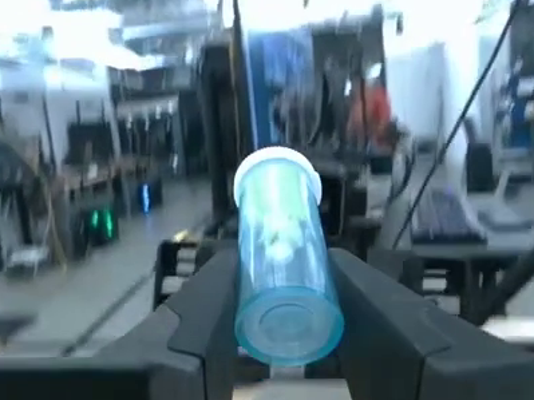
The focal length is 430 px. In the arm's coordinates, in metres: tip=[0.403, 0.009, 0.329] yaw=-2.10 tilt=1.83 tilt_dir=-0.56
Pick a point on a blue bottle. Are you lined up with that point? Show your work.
Blue bottle: pixel (281, 272)
Going straight down, the gripper lands at: (285, 270)
Gap right in the image ≈ -0.002 m
Gap up in the image ≈ -0.022 m
Image right, in the arm's axes = (cos(yaw), sin(yaw)) = (cos(-2.10), sin(-2.10)) = (-0.505, -0.863)
Image up, in the arm's axes = (-sin(yaw), cos(yaw)) = (0.863, -0.505)
Move = gap right × image right + gap up × image up = -0.002 × (-0.505, -0.863) + (-0.022) × (0.863, -0.505) = (-0.018, 0.013) m
Goal = tip + move = (0.403, 0.009) + (-0.018, 0.013) = (0.385, 0.022) m
Length of the move = √((-0.018)² + 0.013²) = 0.022 m
Lined up (within 0.02 m)? 0.022 ≥ 0.02, so no
